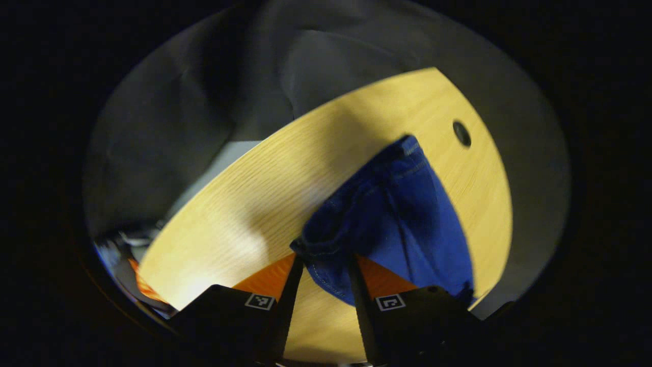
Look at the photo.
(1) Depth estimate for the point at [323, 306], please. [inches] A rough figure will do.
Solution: 6 in
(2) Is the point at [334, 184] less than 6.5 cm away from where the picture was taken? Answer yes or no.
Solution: No
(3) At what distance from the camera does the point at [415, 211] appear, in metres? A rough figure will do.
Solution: 0.13 m
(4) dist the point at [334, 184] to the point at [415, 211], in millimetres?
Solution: 82 mm
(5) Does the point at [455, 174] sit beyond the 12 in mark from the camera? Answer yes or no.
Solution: No
